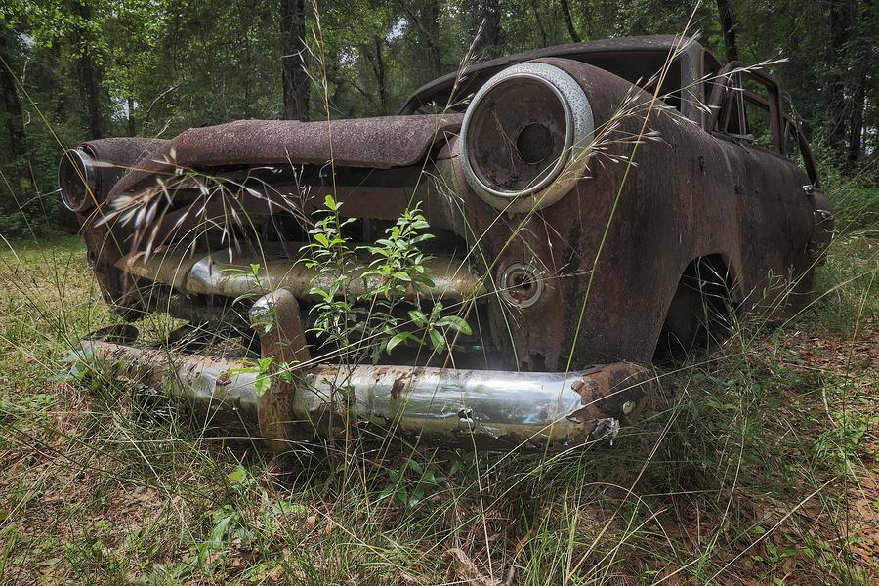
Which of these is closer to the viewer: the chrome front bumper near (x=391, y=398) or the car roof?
The chrome front bumper is closer to the camera.
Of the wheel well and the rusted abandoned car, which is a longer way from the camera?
That would be the wheel well.
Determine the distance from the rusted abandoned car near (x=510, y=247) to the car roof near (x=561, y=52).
Just about 5.2 ft.
